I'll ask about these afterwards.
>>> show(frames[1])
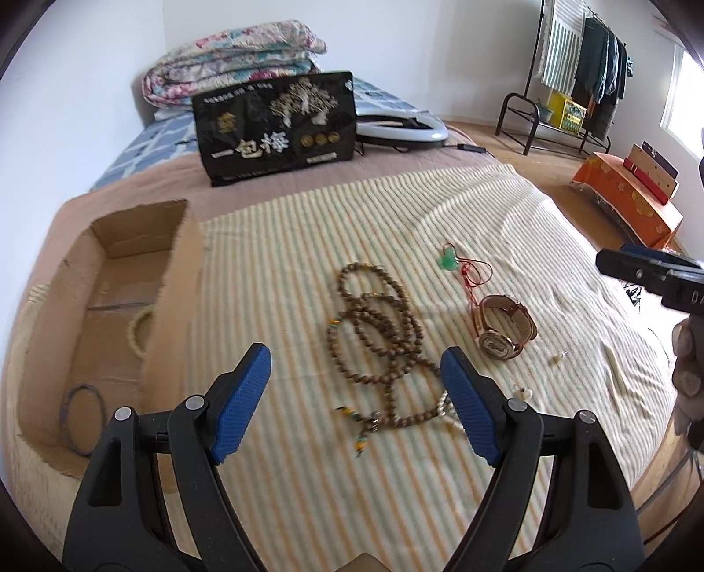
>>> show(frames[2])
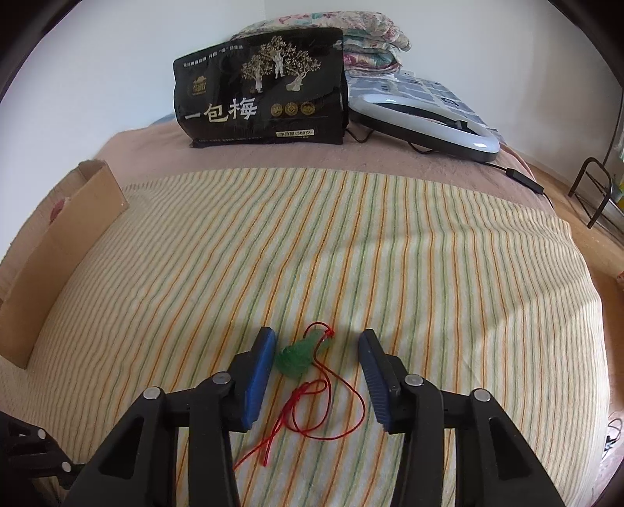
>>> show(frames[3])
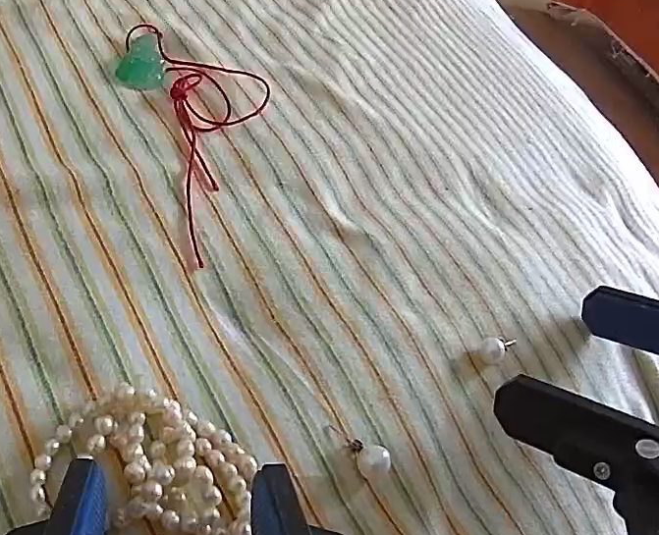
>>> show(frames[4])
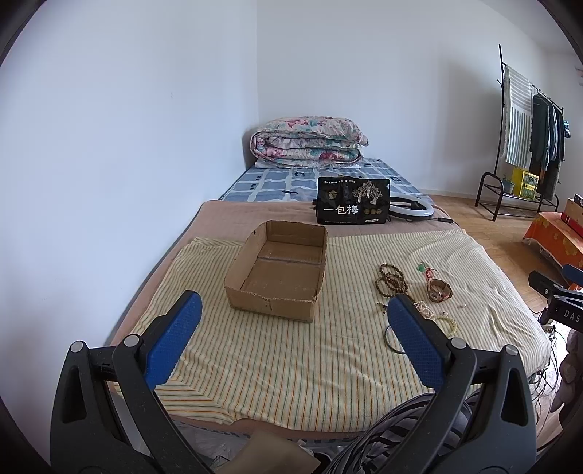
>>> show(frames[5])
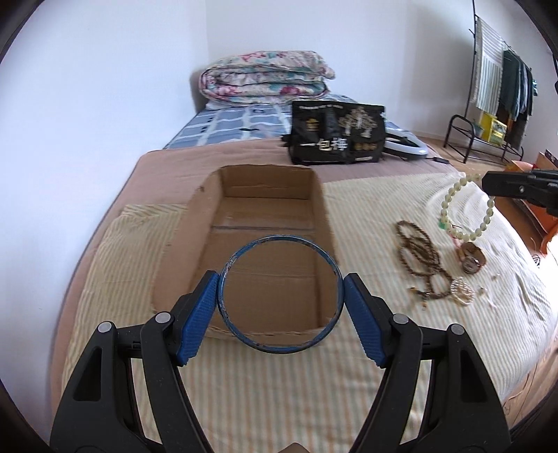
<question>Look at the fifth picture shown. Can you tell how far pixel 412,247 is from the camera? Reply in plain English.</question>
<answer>Roughly 0.285 meters from the viewpoint.</answer>
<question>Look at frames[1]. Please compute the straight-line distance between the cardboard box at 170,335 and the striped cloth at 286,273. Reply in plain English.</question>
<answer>About 0.121 meters apart.</answer>
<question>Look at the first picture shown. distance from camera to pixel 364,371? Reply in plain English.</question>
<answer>0.193 meters, roughly.</answer>
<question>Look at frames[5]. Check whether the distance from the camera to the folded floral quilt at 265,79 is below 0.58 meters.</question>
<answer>No.</answer>
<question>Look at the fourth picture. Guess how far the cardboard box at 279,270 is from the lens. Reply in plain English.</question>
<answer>Roughly 0.504 meters from the viewpoint.</answer>
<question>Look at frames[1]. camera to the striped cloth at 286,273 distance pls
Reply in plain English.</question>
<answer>It's 0.250 meters away.</answer>
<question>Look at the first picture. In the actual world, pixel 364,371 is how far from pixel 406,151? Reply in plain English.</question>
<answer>Looks like 0.403 meters.</answer>
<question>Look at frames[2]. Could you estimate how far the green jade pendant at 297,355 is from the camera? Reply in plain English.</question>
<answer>Depth: 0.115 meters.</answer>
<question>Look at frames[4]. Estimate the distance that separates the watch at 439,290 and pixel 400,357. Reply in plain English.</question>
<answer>It's about 0.214 meters.</answer>
